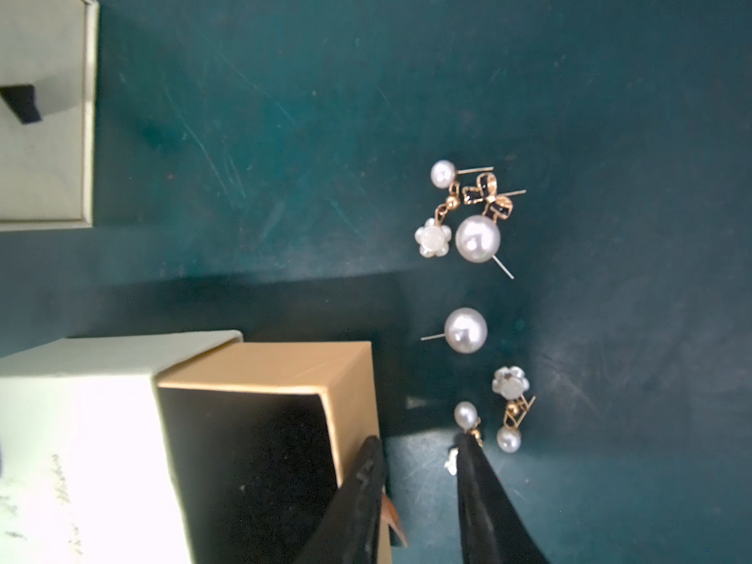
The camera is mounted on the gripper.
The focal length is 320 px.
Hooking the pearl earring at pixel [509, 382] and towing it rightward across the picture would take it which way, away from the centre or toward the centre?
A) away from the centre B) toward the centre
A
To approach the pearl earring, should a gripper at the image's centre head left or right in the picture?
A) right B) left
A
